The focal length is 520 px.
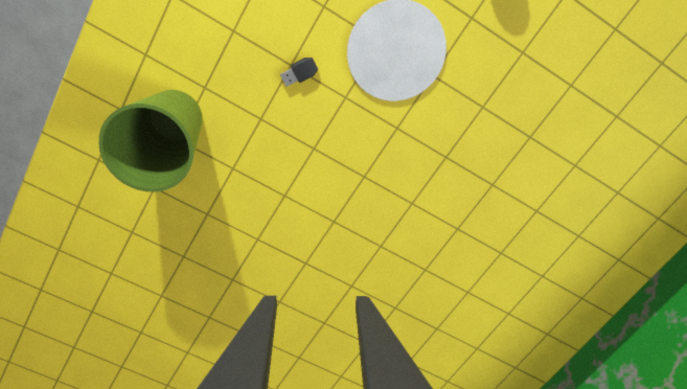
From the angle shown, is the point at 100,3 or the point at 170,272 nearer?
the point at 100,3

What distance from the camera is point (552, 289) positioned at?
0.574 meters

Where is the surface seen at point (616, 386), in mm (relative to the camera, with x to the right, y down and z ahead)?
(325, 229, 632)

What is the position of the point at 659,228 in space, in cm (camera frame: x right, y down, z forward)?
(32.6, 3.5, 55.0)

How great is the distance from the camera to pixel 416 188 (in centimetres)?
51.6

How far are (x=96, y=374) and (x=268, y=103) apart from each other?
0.385 m

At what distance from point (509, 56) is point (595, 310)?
1.012ft

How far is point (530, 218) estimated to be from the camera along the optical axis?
537 mm

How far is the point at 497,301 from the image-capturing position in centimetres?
57.7

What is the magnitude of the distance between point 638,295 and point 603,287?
0.420 ft

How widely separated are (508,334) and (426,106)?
28.9cm

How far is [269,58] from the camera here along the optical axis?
0.456 meters

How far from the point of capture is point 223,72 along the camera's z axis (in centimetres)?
45.9

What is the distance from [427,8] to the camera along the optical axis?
0.443 metres

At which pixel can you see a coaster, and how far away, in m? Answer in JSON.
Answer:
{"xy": [396, 49], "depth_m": 0.456}

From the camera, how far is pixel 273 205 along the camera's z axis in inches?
20.27

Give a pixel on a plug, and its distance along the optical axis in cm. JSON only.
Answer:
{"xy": [299, 71], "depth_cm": 45.4}

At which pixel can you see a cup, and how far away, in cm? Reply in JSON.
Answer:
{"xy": [152, 140], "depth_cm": 45.8}
